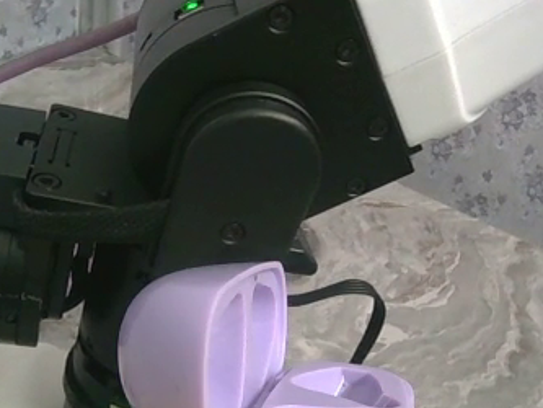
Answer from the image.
1. How far from the camera would you say the spot at column 467, row 190 is, in cm?
73.4 cm
2. Give an estimate of the distance between the spot at column 419, row 159 and the spot at column 534, row 216. [cm]
14.5 cm
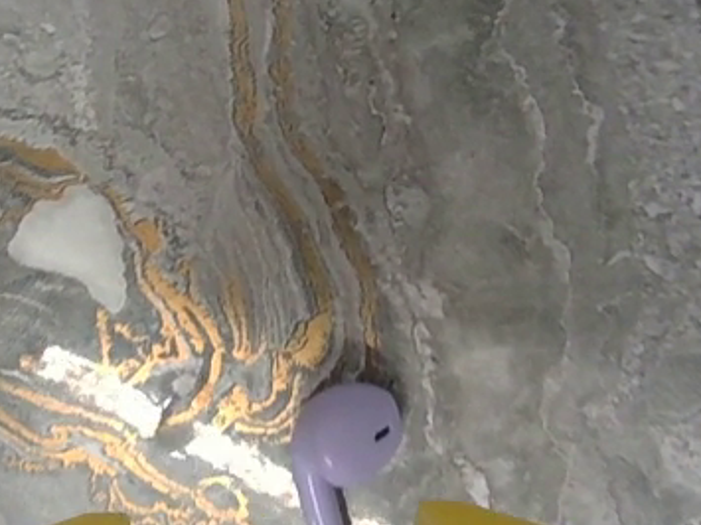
3. How far from the camera would you say the spot at column 162, row 164 is, in cm?
11.8 cm
4. Give an estimate of the distance between the spot at column 162, row 164 and the spot at column 89, row 212. [cm]
1.5 cm
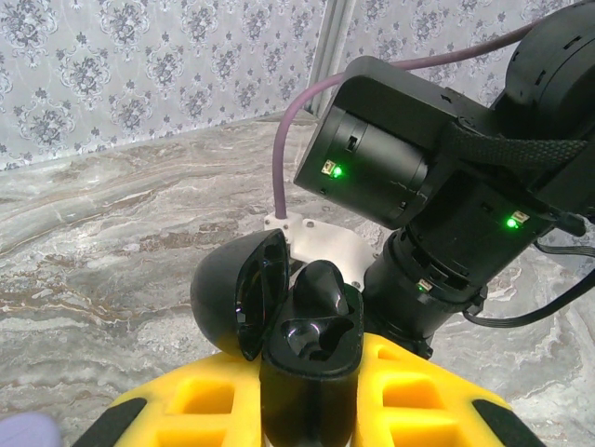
5. How far from the camera would you say the spot at column 561, row 123 is, in cm?
13.4 cm
6. Give an estimate of the distance between the spot at column 454, row 278 and the spot at column 473, row 22. [cm]
58.2 cm
